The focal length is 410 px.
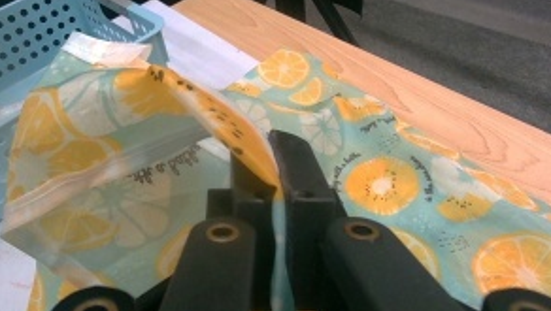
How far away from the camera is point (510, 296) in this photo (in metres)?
0.06

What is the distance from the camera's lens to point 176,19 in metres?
0.50

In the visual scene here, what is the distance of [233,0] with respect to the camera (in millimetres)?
552

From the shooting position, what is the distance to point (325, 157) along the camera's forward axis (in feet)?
1.04

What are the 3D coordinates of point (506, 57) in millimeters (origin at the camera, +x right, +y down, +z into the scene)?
(703, -302, 1328)

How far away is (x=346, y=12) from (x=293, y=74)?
136.2 cm

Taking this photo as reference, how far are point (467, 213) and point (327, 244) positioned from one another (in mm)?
224

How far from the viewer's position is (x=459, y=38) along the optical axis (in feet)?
4.66

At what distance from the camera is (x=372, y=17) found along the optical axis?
158.0 centimetres

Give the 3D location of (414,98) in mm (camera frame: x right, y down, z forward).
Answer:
(123, -51, 381)

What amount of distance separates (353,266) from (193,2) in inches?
22.06

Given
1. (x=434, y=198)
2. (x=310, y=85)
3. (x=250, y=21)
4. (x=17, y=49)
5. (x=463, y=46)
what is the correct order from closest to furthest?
(x=434, y=198) < (x=310, y=85) < (x=17, y=49) < (x=250, y=21) < (x=463, y=46)

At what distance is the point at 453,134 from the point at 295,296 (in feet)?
1.00

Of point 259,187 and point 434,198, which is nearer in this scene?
point 259,187

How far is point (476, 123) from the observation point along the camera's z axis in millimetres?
355

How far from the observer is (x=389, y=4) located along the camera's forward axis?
1.62m

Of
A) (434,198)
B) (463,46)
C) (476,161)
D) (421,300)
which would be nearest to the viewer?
(421,300)

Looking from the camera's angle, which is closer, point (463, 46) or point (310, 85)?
point (310, 85)

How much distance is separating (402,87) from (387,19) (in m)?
1.27

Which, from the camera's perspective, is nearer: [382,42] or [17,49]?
[17,49]

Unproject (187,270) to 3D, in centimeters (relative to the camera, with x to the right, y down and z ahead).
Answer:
(-1.3, 1.8, 6.2)

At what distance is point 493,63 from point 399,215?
4.050 ft

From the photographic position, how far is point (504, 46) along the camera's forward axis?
1.36m
